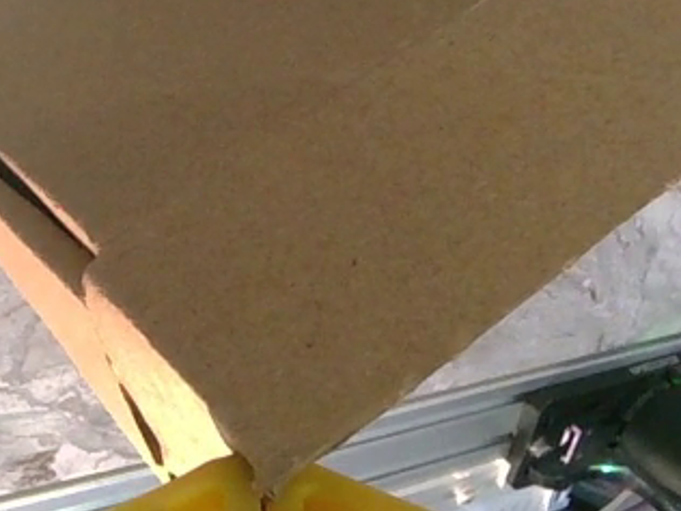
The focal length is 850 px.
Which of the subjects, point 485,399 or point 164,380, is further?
point 485,399

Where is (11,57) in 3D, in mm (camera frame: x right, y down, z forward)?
(-63, -38, 155)

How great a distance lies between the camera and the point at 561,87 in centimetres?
10.5

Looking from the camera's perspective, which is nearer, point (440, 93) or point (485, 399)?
point (440, 93)

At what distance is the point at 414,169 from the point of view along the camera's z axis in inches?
3.86

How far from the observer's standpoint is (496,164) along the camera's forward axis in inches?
3.88

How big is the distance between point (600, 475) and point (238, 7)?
51.0 centimetres

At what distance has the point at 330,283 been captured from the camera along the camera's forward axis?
91mm

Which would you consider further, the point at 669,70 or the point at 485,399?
the point at 485,399

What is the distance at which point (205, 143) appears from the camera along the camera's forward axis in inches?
4.25

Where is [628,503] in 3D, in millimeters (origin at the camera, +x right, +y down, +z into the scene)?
(199, 172, 629)

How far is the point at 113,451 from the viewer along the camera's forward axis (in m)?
0.347

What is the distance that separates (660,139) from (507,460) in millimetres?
445

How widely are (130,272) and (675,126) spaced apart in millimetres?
66

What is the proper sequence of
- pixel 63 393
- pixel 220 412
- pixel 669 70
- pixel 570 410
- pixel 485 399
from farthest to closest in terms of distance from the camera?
pixel 570 410 > pixel 485 399 > pixel 63 393 > pixel 669 70 > pixel 220 412

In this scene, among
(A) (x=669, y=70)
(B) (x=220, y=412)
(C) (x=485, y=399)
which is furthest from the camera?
(C) (x=485, y=399)

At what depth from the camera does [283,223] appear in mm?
95

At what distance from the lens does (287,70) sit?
0.116m

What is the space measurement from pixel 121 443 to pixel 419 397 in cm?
15.9

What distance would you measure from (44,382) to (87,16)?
18.6cm

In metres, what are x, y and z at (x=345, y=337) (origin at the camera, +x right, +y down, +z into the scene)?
(0.000, 0.008, 0.088)

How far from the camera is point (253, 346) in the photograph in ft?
0.289

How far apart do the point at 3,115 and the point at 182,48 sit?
32 mm
